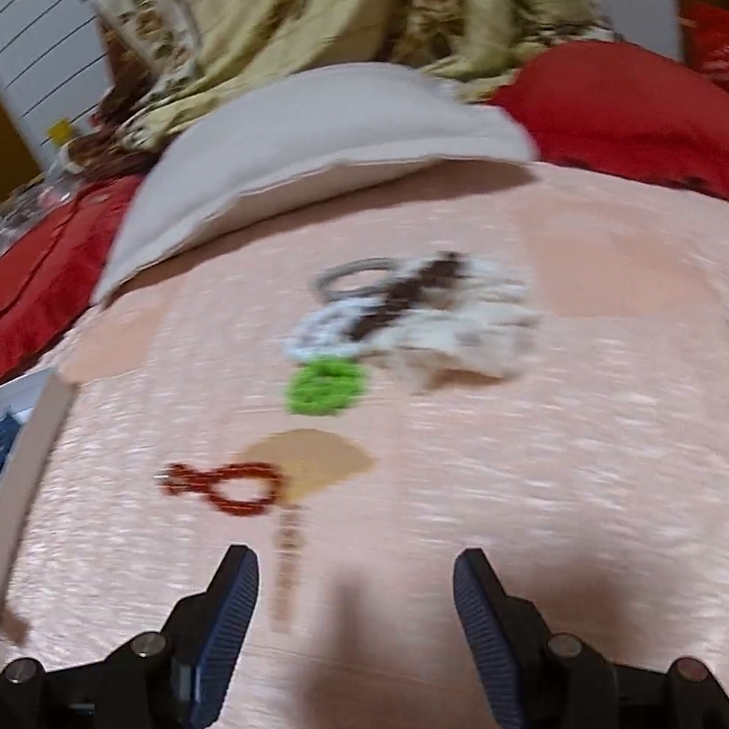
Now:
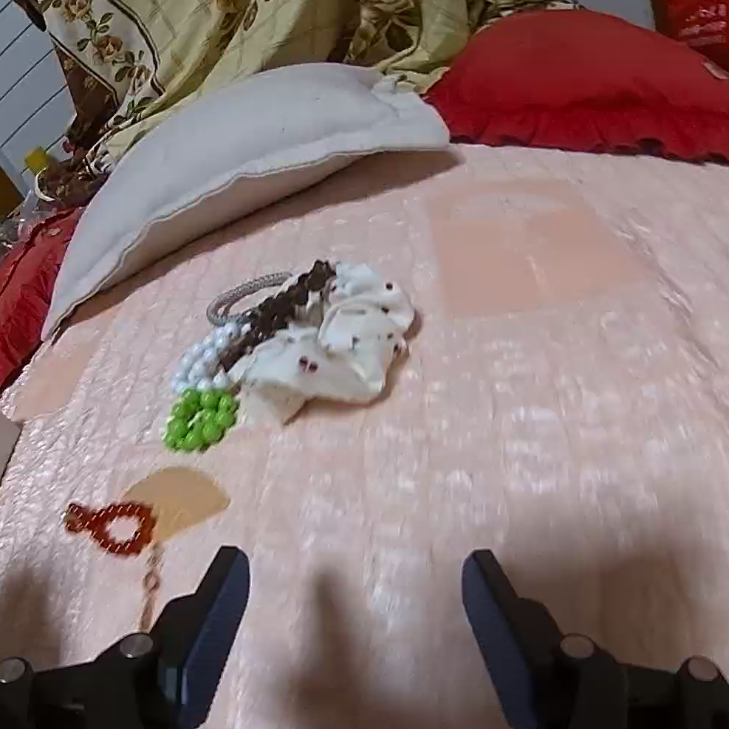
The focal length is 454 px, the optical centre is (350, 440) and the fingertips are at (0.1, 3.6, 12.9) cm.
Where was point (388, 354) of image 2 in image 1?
[521, 339]
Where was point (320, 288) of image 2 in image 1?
[448, 276]
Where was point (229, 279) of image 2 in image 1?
[321, 258]
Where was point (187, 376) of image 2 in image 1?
[305, 344]
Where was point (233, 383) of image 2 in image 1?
[373, 352]
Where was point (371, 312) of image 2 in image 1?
[503, 301]
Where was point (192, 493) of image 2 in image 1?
[328, 453]
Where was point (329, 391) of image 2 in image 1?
[479, 364]
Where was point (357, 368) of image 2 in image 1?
[499, 348]
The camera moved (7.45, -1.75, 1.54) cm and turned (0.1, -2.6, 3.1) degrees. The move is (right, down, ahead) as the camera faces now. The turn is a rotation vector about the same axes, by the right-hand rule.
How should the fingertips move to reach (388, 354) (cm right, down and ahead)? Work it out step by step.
In image 1: (521, 339)
Lens distortion: too large to triangulate
Depth by eye ≈ 19.1 cm
Right of the camera = (x − centre x) × depth ÷ focal length = (388 − 350) × 19.1 ÷ 454 = 1.6 cm
Down from the camera = (y − centre y) × depth ÷ focal length = (354 − 440) × 19.1 ÷ 454 = -3.6 cm
From the fingertips = (right, down, depth) − fingertips = (1.6, -3.6, 19.1) − (0.1, 3.6, 12.9) = (1.5, -7.2, 6.2) cm
Between the fingers? no
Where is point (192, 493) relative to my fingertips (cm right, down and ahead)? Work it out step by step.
In image 1: (328, 453)
Lens distortion: small
Corrected for the turn = (328, 453) rotated by (-0.1, 2.6, -3.1) degrees = (349, 454)
Disparity in x = 349 − 192 = 157 px
Pixels from centre = 349 − 350 = -1 px
Depth = (focal length × move right − pixels from centre × move ahead) ÷ disparity = (454 × 7.45 − (-1) × 1.54) ÷ 157 = (3382.3 − (-1.54)) ÷ 157 = 3383.84 ÷ 157 = 21.6 cm
Right of the camera ≈ -7.9 cm
Down from the camera ≈ 2.6 cm
From the fingertips = (right, down, depth) − fingertips = (-7.9, 2.6, 21.6) − (0.1, 3.6, 12.9) = (-8.0, -1.0, 8.7) cm
Between the fingers? no
